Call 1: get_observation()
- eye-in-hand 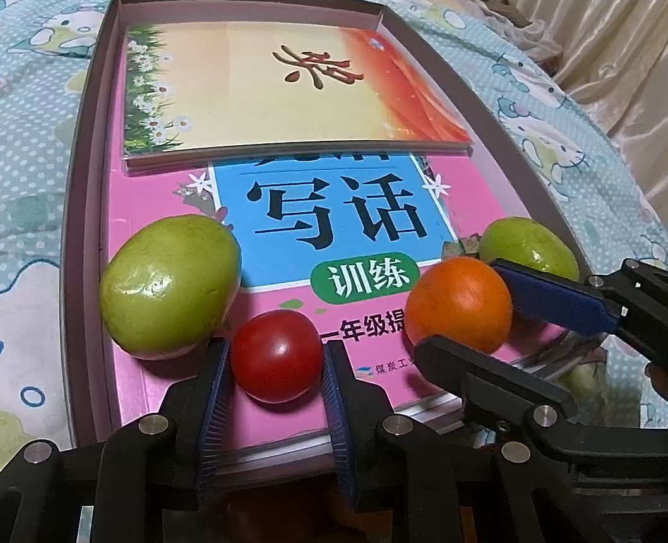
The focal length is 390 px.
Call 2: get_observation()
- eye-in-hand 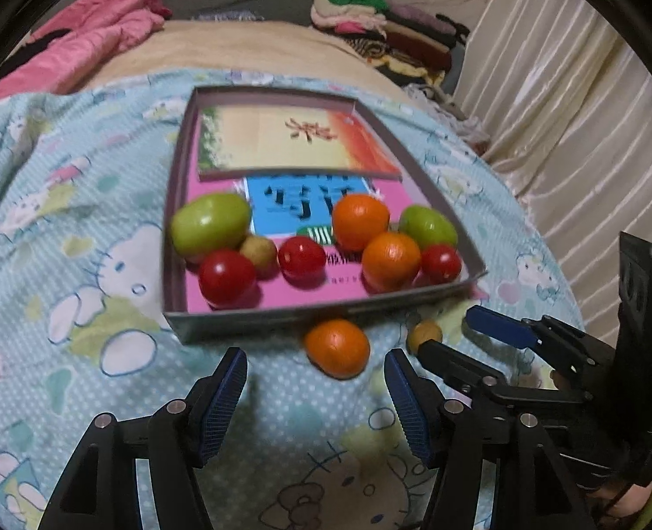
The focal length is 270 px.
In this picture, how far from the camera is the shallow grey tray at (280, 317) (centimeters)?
around 13.2 centimeters
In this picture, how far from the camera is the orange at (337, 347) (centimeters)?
around 13.6 centimeters
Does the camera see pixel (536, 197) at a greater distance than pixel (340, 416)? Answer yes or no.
yes
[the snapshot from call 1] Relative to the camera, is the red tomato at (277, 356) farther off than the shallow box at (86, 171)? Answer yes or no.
no
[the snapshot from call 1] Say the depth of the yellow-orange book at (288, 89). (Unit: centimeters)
around 20.0 centimeters
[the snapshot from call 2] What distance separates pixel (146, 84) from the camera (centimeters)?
around 27.2 centimeters
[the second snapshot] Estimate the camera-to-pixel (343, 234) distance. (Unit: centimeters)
around 17.7 centimeters
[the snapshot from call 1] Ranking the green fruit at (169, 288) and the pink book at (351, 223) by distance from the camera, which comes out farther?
the pink book
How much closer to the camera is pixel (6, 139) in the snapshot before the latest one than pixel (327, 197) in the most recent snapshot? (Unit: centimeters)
9.1 centimeters
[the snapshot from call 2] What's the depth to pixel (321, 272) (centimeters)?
around 17.8 centimeters
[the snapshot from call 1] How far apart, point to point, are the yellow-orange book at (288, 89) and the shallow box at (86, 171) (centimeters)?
around 12.1 centimeters
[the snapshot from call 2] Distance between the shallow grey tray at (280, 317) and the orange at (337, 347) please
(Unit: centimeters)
around 3.4 centimeters
